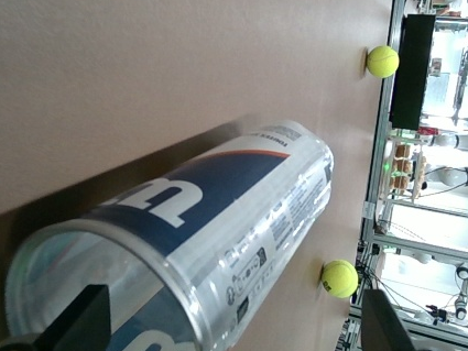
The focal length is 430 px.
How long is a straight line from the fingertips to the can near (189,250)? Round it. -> 4 centimeters
